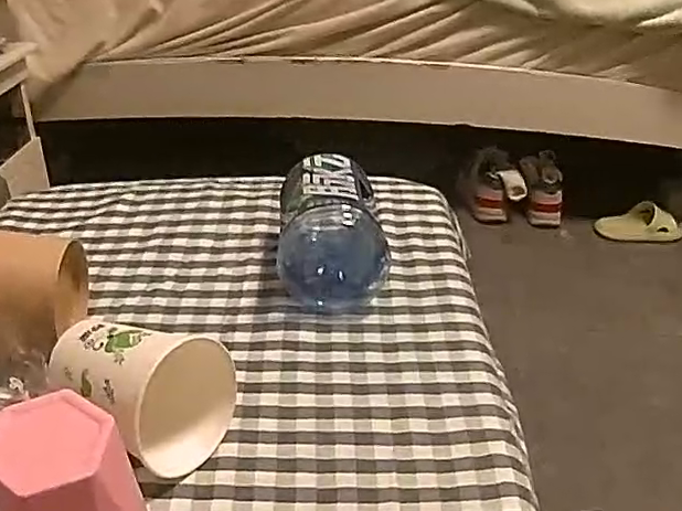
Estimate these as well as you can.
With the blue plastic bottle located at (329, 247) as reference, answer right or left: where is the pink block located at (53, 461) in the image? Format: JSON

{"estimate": "left"}

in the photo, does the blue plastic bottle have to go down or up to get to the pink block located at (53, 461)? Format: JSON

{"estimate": "down"}

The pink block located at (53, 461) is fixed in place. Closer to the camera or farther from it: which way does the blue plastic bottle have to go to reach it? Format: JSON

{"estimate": "closer"}

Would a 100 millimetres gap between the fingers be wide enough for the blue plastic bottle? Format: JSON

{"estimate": true}

